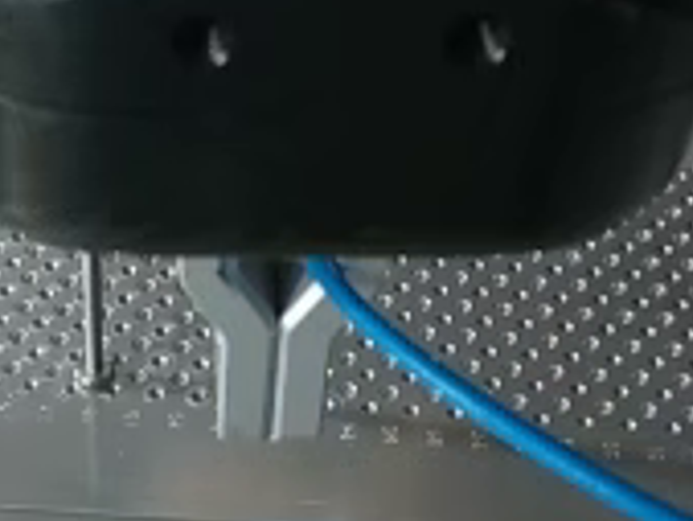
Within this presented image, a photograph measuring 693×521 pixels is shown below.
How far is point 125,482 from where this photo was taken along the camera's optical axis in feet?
1.77

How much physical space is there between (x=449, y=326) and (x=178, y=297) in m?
0.14

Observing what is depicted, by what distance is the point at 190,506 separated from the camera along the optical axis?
0.54m

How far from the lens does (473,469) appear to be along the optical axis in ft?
1.88

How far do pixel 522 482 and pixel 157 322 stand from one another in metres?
0.19

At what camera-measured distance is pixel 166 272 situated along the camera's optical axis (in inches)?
25.16

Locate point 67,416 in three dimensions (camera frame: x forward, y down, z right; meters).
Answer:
(0.561, 0.072, -0.128)

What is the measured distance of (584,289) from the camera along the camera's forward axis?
0.67m

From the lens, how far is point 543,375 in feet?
2.03

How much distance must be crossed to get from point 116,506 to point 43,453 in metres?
0.04

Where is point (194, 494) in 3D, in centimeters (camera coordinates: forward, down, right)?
(54.0, 10.3, -6.6)

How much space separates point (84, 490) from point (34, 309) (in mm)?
112

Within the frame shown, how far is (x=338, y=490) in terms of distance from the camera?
554 millimetres

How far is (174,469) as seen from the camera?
0.55 meters

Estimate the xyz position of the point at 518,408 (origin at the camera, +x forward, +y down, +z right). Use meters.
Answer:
(0.602, 0.070, 0.080)

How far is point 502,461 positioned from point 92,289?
0.20 metres

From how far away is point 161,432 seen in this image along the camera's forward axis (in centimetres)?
56.2
